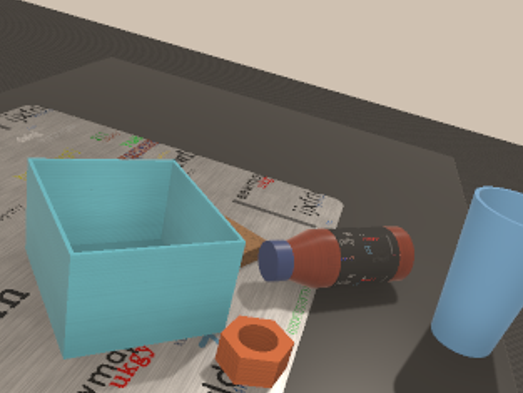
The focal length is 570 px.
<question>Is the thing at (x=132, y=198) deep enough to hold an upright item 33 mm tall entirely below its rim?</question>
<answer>yes</answer>
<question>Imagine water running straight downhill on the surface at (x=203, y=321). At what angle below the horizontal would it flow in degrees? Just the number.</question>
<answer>90</answer>
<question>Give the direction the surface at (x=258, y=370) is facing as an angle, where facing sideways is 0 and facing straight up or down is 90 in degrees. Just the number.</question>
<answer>0</answer>
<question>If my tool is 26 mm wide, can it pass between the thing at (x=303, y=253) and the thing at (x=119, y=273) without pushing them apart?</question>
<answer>yes</answer>
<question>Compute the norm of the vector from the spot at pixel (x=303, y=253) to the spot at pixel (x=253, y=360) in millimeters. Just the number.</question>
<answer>110</answer>
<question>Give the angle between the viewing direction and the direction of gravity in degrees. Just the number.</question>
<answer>66</answer>
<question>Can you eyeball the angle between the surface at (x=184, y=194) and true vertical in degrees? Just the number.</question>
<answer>0</answer>
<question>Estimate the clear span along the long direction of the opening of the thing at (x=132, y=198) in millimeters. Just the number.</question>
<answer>110</answer>
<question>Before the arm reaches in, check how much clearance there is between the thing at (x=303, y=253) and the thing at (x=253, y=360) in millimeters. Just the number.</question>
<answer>52</answer>
